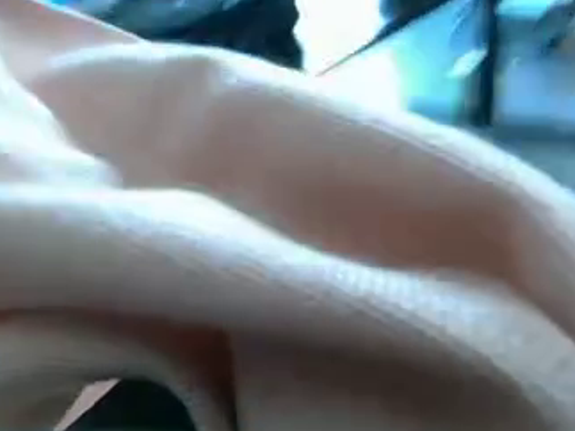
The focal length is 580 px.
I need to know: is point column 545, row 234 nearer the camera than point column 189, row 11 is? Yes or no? yes
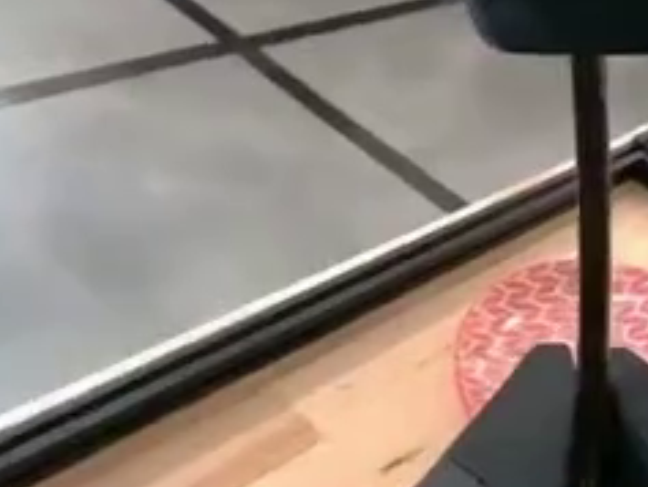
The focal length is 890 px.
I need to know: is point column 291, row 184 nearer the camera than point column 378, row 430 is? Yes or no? no
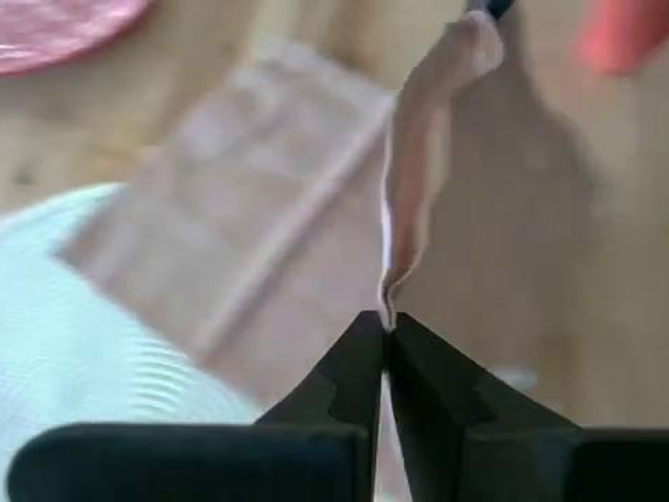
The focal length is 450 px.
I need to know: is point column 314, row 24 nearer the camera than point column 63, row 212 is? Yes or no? no
